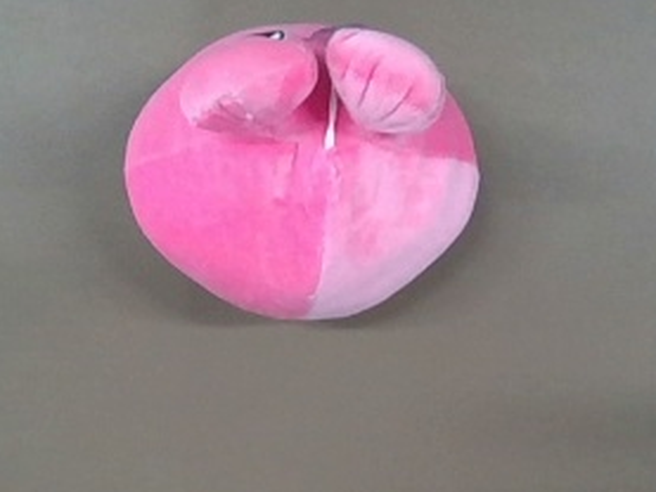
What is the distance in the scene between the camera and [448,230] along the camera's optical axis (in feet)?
1.592

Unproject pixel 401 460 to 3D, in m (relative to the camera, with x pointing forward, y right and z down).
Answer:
(0.579, 0.047, 0.138)

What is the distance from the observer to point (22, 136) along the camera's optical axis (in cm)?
55.7

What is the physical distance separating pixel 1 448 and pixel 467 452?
0.297m

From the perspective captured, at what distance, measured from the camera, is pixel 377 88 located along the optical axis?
39.0 centimetres

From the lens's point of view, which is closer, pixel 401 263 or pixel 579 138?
pixel 401 263

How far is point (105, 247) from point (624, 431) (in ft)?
1.144

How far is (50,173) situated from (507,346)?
30.1 cm

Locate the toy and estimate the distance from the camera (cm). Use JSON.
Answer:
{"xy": [304, 166], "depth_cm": 42.8}

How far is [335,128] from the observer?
42.1cm

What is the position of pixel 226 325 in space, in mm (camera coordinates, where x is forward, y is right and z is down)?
(570, -63, 50)

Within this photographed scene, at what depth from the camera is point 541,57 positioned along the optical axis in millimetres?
564

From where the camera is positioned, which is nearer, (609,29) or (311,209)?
(311,209)

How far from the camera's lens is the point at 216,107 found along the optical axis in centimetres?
38.7

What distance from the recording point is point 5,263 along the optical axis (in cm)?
56.2

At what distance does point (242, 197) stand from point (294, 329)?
0.502 ft

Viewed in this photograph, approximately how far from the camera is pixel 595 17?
1.848 ft

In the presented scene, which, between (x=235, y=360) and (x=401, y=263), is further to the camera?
(x=235, y=360)
